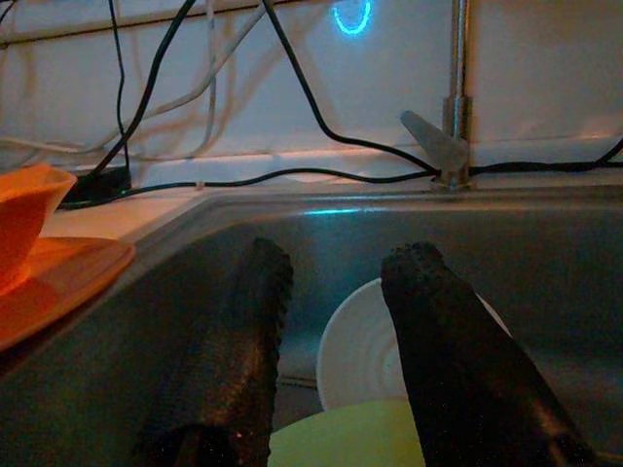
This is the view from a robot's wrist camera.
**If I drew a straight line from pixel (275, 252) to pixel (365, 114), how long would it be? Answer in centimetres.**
37.8 cm

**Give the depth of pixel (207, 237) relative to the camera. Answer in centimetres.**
35.3 cm

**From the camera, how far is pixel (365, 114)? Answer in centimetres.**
44.2 cm

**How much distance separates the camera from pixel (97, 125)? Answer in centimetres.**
51.1 cm

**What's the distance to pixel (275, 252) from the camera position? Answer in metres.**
0.096 m

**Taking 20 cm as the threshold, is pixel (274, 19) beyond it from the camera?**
yes

